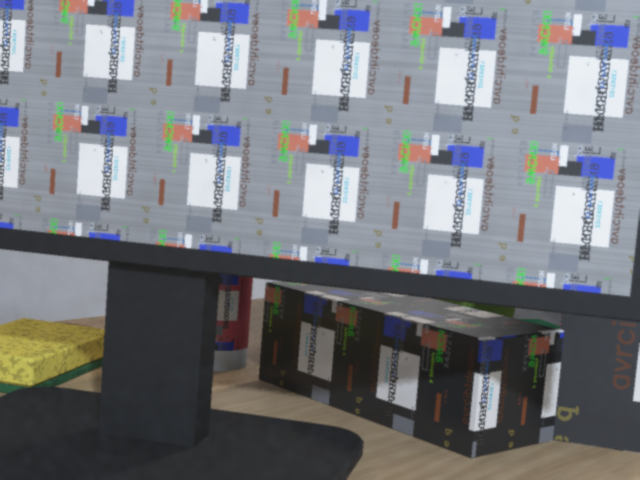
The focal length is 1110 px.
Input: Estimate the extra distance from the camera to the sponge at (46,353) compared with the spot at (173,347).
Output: 5.0 inches
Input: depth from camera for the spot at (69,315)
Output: 140.3 inches
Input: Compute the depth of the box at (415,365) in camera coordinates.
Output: 26.7 inches
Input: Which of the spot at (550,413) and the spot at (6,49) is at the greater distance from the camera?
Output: The spot at (550,413)
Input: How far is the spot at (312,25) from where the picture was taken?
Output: 21.6 inches
